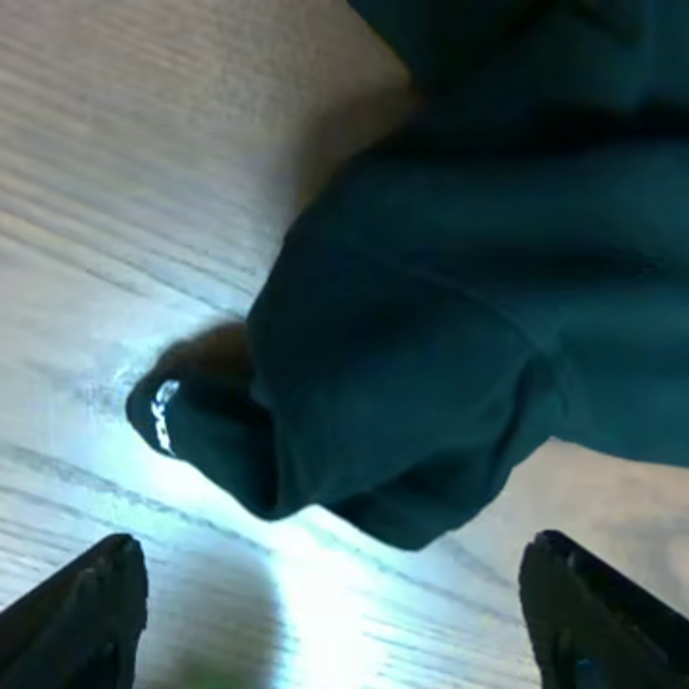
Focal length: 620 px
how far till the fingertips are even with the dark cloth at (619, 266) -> About 11.9 centimeters along the axis.
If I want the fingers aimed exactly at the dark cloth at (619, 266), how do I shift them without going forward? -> Move the gripper 9.1 centimeters right and 0.7 centimeters up.
